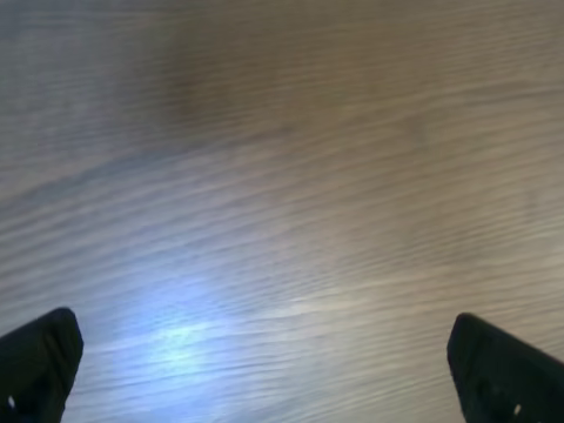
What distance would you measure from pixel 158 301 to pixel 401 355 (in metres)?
0.19

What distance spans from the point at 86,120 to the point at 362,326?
239 mm

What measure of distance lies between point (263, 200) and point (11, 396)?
0.670ft

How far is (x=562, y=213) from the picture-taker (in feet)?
1.03

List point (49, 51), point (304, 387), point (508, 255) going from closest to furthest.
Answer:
point (49, 51) < point (304, 387) < point (508, 255)

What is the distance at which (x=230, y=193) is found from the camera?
0.859 ft

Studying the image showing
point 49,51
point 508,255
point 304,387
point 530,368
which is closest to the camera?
point 530,368

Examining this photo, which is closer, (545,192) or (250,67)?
(250,67)

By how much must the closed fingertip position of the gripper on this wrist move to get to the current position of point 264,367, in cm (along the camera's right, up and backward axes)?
(-0.7, -8.1, -17.7)

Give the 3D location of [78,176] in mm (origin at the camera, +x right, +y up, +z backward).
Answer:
(-132, 23, -242)

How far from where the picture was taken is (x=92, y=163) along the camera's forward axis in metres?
0.24

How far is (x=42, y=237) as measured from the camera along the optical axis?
24.0 cm

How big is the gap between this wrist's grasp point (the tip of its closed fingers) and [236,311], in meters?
0.18

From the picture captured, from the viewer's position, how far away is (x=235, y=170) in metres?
0.26

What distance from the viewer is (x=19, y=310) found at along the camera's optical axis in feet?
0.79

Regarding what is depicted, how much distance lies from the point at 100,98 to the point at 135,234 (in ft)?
0.30

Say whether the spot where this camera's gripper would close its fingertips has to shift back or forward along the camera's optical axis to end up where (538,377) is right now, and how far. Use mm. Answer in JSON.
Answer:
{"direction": "back", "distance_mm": 27}

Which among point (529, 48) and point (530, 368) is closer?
point (530, 368)

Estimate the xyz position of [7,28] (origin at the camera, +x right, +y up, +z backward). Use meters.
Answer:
(-0.169, 0.113, -0.227)

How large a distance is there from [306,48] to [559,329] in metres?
0.30

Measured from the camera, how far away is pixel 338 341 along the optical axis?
0.936 ft

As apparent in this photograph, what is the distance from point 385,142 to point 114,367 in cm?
24.6

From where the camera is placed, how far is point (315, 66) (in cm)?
26.7

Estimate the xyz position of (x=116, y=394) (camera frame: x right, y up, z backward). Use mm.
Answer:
(-113, -125, -255)

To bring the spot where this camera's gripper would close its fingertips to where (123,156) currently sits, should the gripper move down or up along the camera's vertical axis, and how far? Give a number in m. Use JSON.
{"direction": "up", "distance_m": 0.067}

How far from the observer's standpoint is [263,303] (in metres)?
0.27
